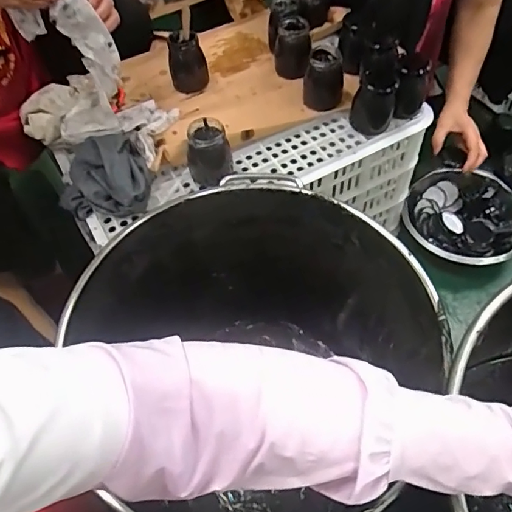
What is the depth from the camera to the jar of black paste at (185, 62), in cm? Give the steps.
Edge pixels: (178, 31), (189, 94)
True size across the line of sight ≈ 11.3 cm
Apparent size = √((189 − 178)² + (94 − 31)²) = 64 px
Focal length ≈ 480 px
Depth = focal length × true size / apparent size = 480 × 11.3 / 64 = 84.8 cm
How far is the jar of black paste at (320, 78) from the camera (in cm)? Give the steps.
Edge pixels: (324, 44), (322, 112)
True size across the line of sight ≈ 11.6 cm
Apparent size = √((324 − 322)² + (112 − 44)²) = 68 px
Depth = focal length × true size / apparent size = 480 × 11.6 / 68 = 81.9 cm
